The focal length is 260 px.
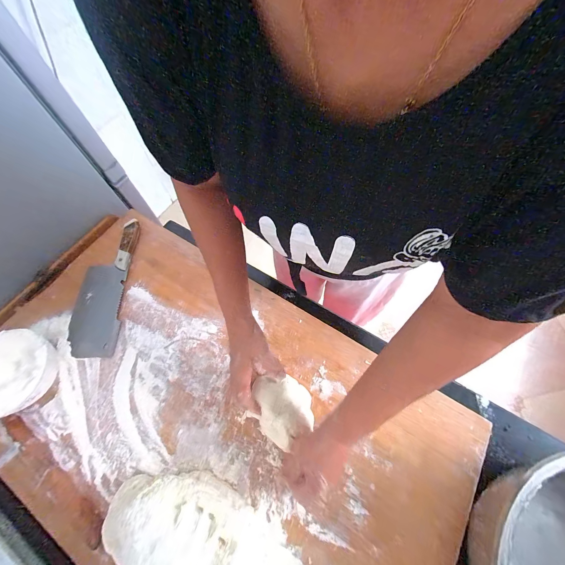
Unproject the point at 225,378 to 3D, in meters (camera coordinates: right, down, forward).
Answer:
(-0.104, 0.176, 0.477)

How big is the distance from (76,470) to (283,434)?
36.4cm

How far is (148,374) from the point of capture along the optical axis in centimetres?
48.5

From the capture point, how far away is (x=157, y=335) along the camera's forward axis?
0.513m

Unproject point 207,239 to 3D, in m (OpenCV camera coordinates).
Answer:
(-0.112, -0.065, 0.388)

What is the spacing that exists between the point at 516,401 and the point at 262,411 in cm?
147.8

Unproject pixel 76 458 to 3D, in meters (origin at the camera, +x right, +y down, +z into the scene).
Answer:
(-0.348, 0.297, 0.438)

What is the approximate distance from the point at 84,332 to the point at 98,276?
0.393 ft

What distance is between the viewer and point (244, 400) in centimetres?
37.8

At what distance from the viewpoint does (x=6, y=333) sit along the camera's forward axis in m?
0.451

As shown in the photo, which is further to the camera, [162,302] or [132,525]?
[162,302]

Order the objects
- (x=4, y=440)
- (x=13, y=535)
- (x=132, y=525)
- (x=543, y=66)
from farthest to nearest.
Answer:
(x=4, y=440)
(x=13, y=535)
(x=132, y=525)
(x=543, y=66)

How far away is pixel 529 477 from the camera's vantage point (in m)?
0.319

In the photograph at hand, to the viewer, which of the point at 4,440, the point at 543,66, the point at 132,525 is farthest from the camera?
the point at 4,440

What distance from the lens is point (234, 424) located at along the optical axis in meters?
0.446

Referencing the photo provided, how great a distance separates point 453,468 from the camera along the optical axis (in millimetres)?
415

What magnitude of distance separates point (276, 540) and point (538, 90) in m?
0.589

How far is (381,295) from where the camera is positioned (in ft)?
1.964

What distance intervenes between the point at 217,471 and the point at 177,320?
0.273 meters

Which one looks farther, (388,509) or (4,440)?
(4,440)

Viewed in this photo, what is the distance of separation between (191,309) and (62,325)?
0.268 metres

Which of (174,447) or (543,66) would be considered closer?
(543,66)

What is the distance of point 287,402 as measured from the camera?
402mm
